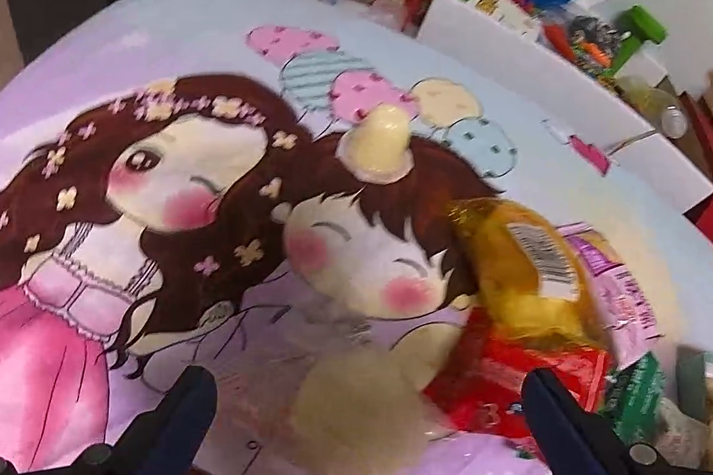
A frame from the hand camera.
Turn the image a quarter turn counterclockwise. Which of the pink packet at 622,295 or the red packet at 506,380 would then be further right?
the red packet

Cutting the print down the middle and keeping only the right piece, would you still have most of the yellow bag at 525,262?
yes

Which object has less sideways clearance from the picture's left border, the pink packet at 622,295 or the red packet at 506,380?
the red packet

Which side of the frame should the arm head for if it wants to avoid the pink packet at 622,295: left or right?
left

To slide the red packet at 506,380 toward the centre of the photo, which side of it should I push, right or left?
right

